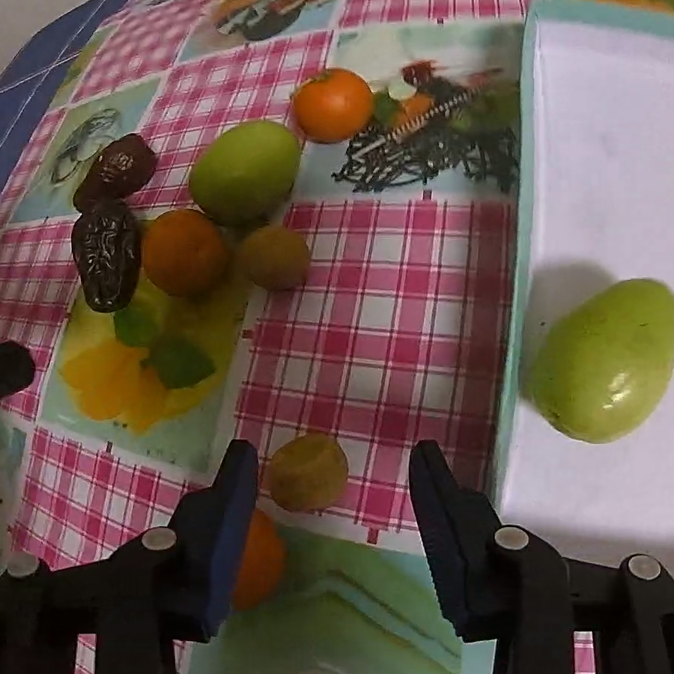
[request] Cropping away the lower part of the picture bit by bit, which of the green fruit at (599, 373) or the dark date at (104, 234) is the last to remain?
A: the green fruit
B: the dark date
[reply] B
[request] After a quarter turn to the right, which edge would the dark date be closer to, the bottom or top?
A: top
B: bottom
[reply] A
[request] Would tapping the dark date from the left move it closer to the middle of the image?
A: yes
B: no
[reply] A
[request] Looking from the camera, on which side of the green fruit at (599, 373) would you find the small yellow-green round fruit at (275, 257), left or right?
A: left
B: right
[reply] A
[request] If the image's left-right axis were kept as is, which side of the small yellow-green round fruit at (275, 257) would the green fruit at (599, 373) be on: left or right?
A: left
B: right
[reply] B
